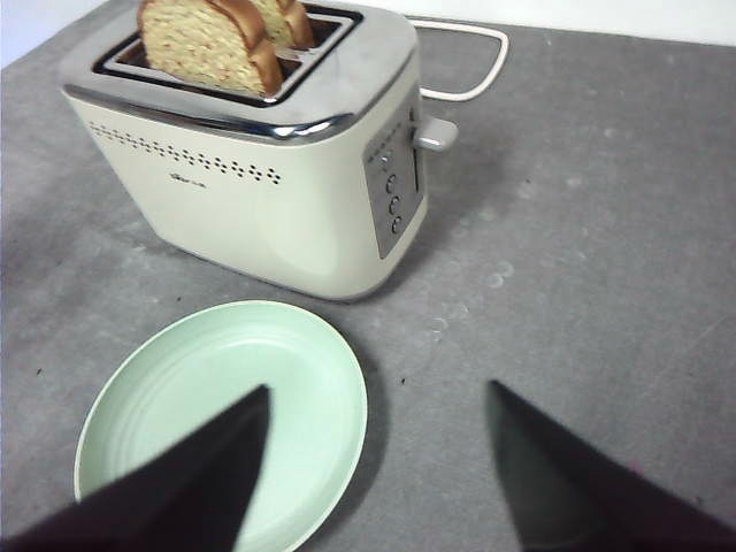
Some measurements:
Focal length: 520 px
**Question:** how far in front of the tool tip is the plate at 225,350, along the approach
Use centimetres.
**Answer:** Approx. 25.8 cm.

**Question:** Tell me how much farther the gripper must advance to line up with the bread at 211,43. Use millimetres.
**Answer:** Looks like 256 mm.

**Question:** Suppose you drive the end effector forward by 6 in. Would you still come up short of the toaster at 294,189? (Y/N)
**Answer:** Y

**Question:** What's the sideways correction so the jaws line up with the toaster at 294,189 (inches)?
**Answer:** Estimate: 2.0 in to the left.

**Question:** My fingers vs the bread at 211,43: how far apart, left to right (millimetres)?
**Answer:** About 105 mm to the left, I think.

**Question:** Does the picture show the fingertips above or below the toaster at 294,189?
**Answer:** The fingertips appear below the toaster at 294,189 in the picture.

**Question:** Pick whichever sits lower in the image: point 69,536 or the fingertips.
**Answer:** In the image, point 69,536 appears lower than the fingertips.

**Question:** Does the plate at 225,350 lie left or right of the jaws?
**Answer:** The plate at 225,350? left.

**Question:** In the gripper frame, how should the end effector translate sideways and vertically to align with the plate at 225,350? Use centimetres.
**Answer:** Move the gripper 12.0 cm to the left and 13.3 cm down.

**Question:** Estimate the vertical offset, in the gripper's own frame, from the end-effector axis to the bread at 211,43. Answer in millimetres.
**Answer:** In the gripper frame, the vertical correction needed to align with the bread at 211,43 is 89 mm up.

